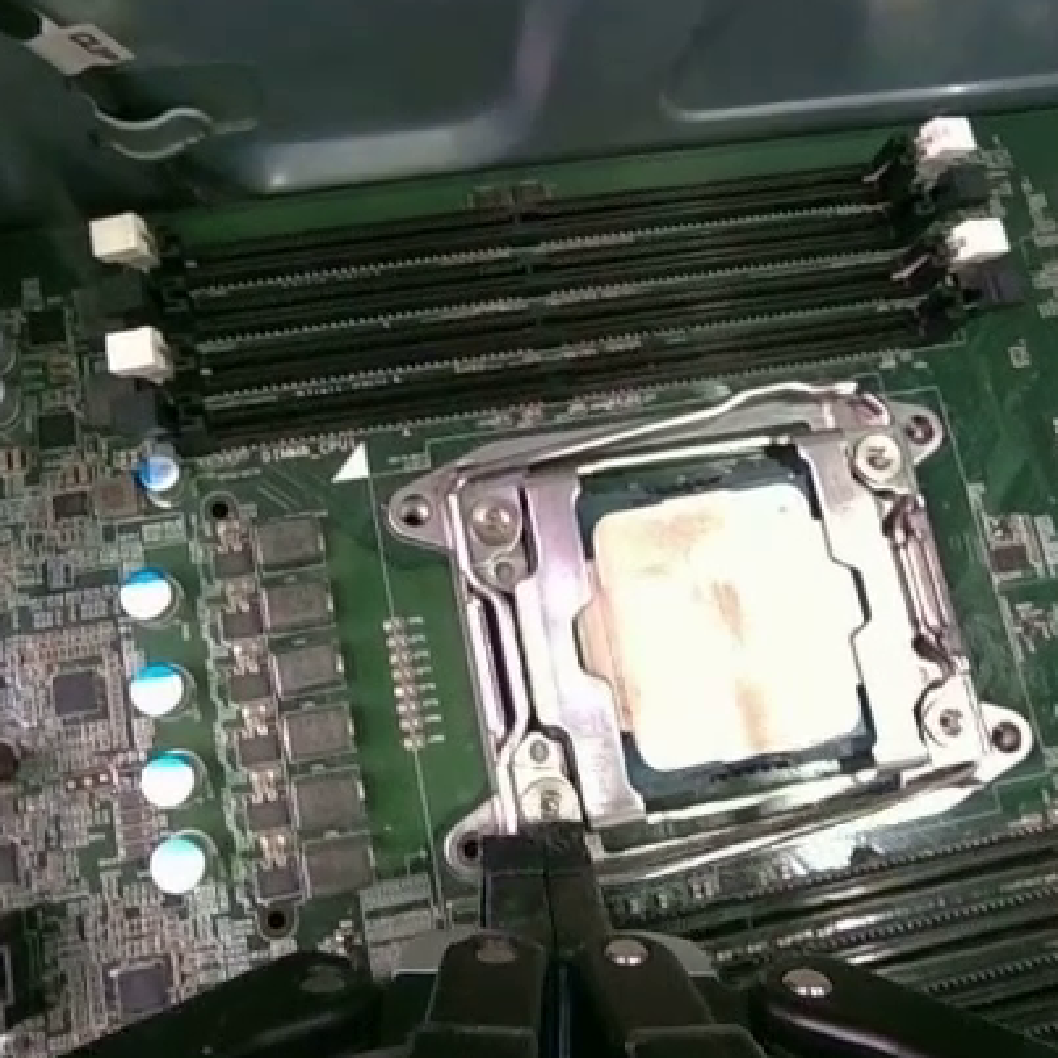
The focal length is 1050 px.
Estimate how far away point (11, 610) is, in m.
0.169
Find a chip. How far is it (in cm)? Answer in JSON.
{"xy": [287, 544], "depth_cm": 16.9}
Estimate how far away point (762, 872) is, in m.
0.169
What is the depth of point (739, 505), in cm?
17.7
